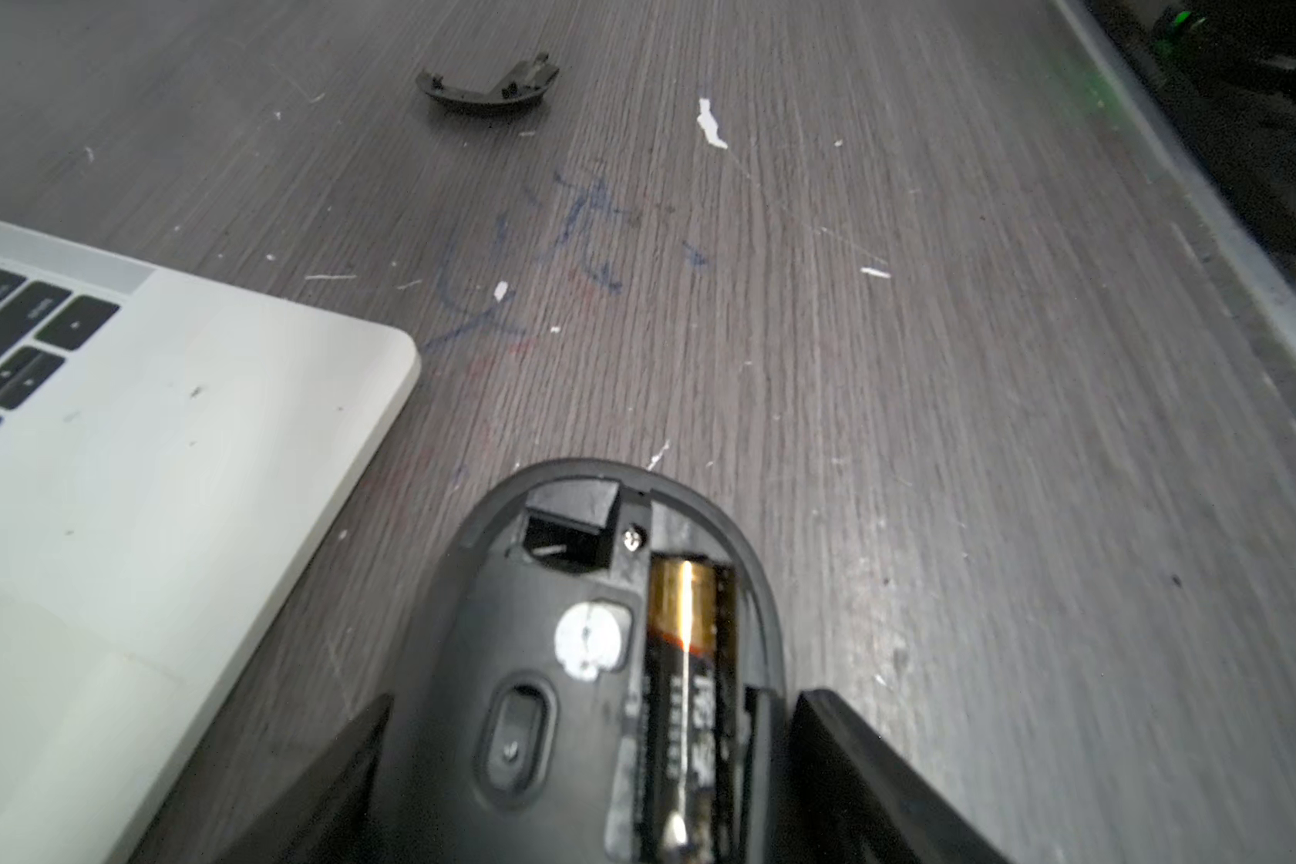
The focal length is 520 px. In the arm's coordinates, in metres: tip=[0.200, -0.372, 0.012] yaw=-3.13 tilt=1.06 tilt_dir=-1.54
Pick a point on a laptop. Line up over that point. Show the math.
Laptop: at (114, 427)
Going straight down, the gripper lands at: (595, 725)
Offset right in the picture ≈ -0.117 m
Offset up in the picture ≈ 0.061 m
Picture right, in the arm's axes = (cos(yaw), sin(yaw)) = (cos(-3.13), sin(-3.13)) = (-1.000, -0.012)
Picture up, in the arm's axes = (-sin(yaw), cos(yaw)) = (0.012, -1.000)
Move = offset right × picture right + offset up × picture up = -0.117 × (-1.000, -0.012) + 0.061 × (0.012, -1.000) = (0.118, -0.060) m
New position = tip + move = (0.200, -0.372) + (0.118, -0.060) = (0.318, -0.432) m
Distance to move = √(0.118² + (-0.060)²) = 0.132 m
Lined up before the move (within 0.02 m)? 0.132 ≥ 0.02, so no
